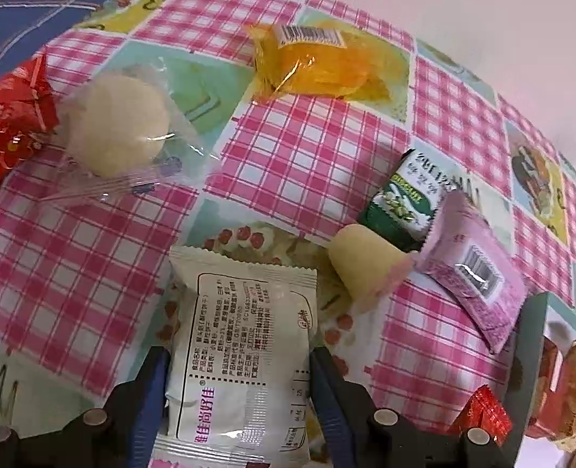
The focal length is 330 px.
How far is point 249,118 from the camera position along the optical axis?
21.3cm

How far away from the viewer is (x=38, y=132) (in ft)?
0.436

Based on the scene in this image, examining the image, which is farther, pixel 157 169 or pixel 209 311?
pixel 157 169

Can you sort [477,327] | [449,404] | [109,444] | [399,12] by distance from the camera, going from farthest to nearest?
[399,12], [477,327], [449,404], [109,444]

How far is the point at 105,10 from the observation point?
0.239 meters

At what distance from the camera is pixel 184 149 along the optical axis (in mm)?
190

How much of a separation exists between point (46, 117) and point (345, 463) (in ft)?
0.648

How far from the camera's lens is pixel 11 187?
0.494ft

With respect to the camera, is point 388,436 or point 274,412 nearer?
point 388,436

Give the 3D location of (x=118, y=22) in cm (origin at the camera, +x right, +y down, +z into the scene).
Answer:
(-14.6, -20.6, 23.3)

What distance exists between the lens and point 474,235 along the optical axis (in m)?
0.172

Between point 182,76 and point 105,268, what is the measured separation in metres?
0.152

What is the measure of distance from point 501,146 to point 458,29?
14.5cm

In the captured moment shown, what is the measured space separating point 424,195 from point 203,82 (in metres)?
0.169

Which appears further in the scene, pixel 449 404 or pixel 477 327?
pixel 477 327

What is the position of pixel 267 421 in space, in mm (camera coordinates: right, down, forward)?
(-5, 62, 98)

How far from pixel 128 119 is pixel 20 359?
0.448 feet

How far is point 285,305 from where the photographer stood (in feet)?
0.390

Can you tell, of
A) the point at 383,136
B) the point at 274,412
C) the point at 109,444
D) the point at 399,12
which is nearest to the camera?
the point at 109,444

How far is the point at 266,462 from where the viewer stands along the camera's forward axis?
98 millimetres

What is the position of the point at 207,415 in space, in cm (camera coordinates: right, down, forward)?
(-2.4, 5.8, 9.2)

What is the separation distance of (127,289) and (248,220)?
0.246 feet

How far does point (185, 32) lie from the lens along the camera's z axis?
0.789 feet
